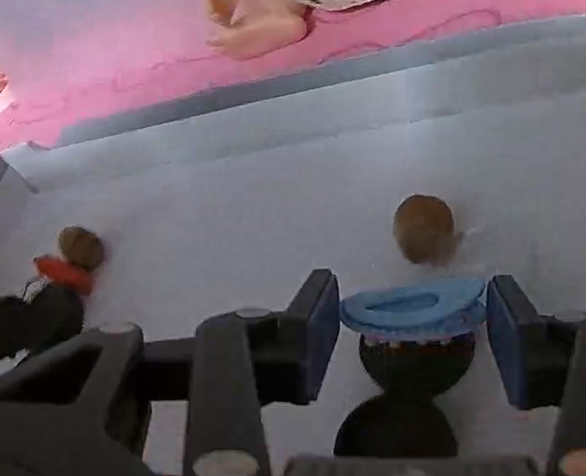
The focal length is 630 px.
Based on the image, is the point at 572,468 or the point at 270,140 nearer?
the point at 572,468

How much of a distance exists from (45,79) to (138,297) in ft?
0.81

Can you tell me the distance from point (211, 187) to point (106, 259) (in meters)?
0.06

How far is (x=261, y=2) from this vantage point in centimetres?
31.4

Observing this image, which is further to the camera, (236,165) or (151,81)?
(151,81)

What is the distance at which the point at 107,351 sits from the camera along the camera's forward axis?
0.289 ft

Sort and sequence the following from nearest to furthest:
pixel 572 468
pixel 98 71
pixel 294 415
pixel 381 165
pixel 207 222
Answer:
pixel 572 468, pixel 294 415, pixel 381 165, pixel 207 222, pixel 98 71

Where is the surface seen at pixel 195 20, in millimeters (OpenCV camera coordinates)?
(-60, -125, 352)

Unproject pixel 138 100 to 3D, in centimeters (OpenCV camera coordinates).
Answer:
(-9.3, -7.8, 35.9)

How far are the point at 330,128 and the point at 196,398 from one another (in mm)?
184

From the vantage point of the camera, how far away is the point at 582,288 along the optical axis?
0.17 meters

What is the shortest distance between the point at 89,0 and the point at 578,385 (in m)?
0.39

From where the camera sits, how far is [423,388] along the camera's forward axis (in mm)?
172

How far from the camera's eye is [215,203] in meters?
0.26

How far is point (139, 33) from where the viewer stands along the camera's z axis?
0.37m

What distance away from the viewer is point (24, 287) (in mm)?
288

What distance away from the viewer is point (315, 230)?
0.743 ft

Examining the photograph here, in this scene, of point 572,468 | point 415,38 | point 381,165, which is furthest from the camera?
point 415,38

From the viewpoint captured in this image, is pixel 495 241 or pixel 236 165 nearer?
pixel 495 241

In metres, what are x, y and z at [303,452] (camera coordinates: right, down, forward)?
(0.001, 0.065, 0.182)

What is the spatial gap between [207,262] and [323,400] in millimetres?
78

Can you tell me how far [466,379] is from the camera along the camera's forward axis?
17.1cm

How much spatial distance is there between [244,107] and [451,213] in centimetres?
10.3
